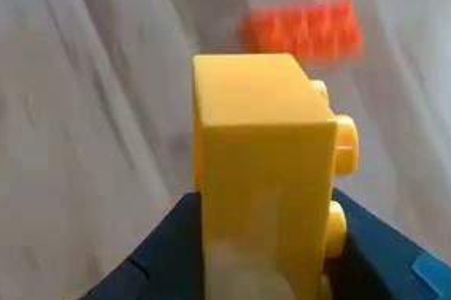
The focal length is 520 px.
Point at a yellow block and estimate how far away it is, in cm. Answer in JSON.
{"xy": [275, 143], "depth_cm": 7.8}
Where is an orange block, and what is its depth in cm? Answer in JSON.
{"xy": [312, 30], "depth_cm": 27.8}
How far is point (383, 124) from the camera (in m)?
0.308
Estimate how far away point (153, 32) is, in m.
0.271
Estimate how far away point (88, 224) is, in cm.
24.3
